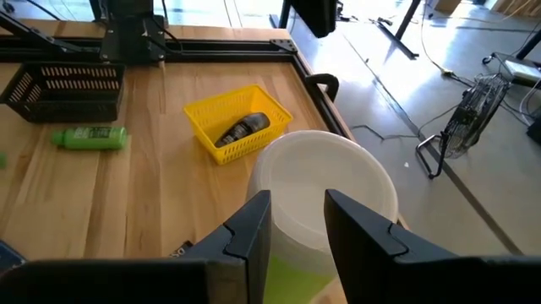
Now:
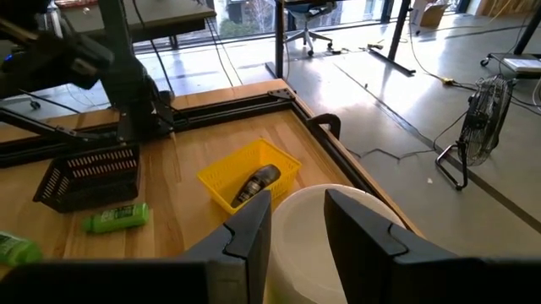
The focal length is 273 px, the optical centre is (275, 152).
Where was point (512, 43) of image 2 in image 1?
[518, 46]
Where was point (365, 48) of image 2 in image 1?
[375, 21]
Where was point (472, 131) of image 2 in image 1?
[458, 125]
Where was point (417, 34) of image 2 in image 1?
[429, 17]
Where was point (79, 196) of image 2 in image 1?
[51, 107]
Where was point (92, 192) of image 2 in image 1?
[67, 105]
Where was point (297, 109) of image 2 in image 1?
[297, 63]
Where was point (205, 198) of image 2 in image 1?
[189, 133]
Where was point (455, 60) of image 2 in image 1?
[459, 52]
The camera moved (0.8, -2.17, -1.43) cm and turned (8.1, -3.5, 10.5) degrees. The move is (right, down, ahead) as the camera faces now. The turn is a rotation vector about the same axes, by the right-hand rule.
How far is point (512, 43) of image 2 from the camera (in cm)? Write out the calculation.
In image 1: (518, 46)
Lens distortion: small
With the camera's turn undone = (518, 46) rotated by (-8.1, 3.5, -10.5) degrees = (514, 41)
Disparity in x = 514 − 512 = 2 px, too small to triangulate
Depth ≈ 379.8 cm
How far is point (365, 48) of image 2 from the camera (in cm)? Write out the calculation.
In image 1: (375, 21)
Lens distortion: small
With the camera's turn undone = (375, 21) rotated by (-8.1, 3.5, -10.5) degrees = (366, 47)
Disparity in x = 366 − 365 = 1 px, too small to triangulate
Depth ≈ 366.5 cm
